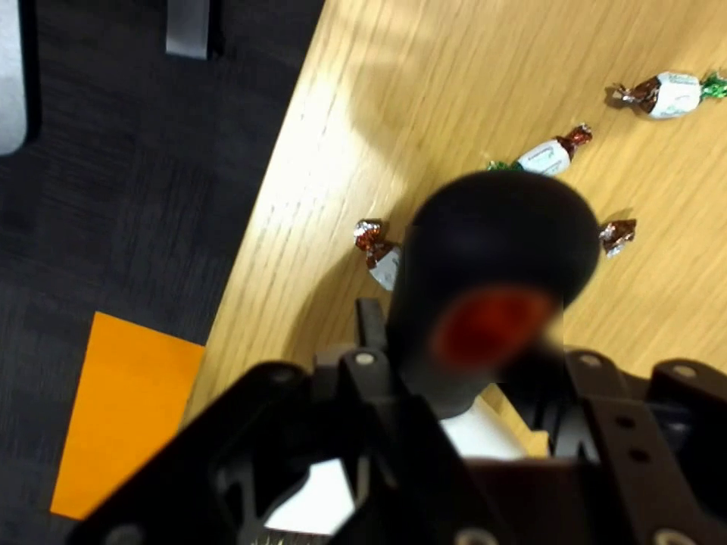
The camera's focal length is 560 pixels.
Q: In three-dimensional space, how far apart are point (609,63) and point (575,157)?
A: ~1.9 inches
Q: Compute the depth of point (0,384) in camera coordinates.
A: ~48.1 inches
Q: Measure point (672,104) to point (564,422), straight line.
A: ~9.5 inches
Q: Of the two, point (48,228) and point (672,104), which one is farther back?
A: Point (48,228)
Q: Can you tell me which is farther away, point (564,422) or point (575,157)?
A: Point (575,157)
